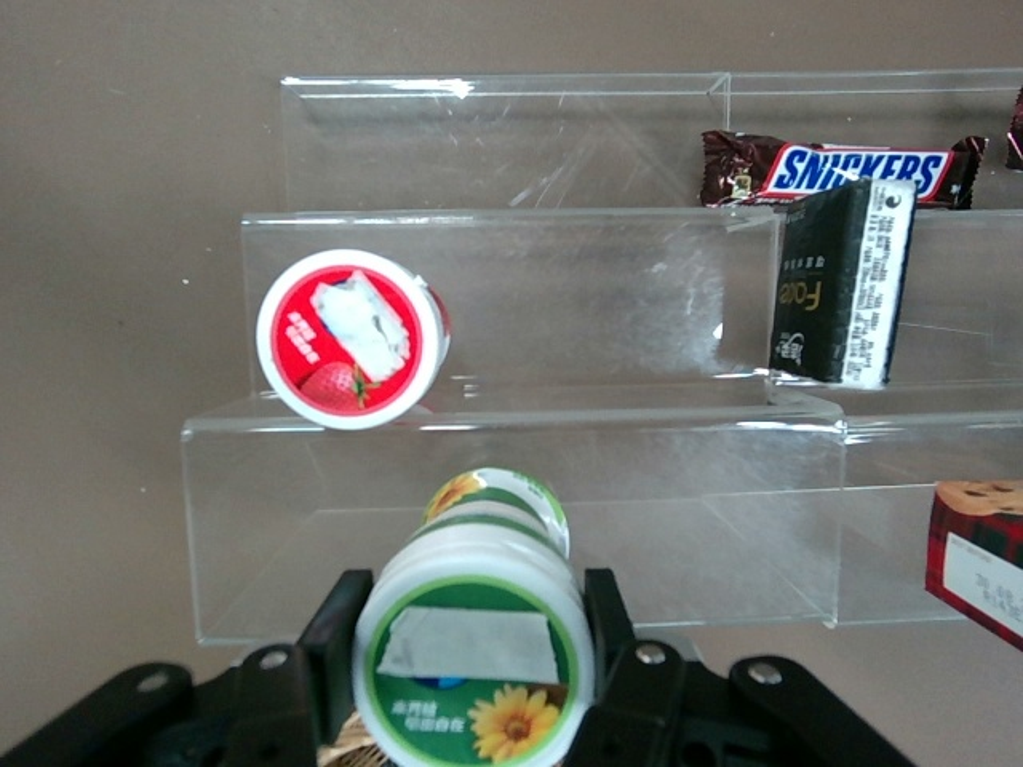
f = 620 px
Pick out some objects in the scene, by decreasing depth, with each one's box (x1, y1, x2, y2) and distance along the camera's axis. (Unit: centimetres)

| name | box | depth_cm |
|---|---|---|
| Snickers bar | [700, 131, 986, 209] | 31.2 |
| clear acrylic display stand | [182, 70, 1023, 642] | 27.4 |
| red cookie box | [925, 481, 1023, 650] | 19.6 |
| white red jar | [256, 249, 449, 430] | 18.3 |

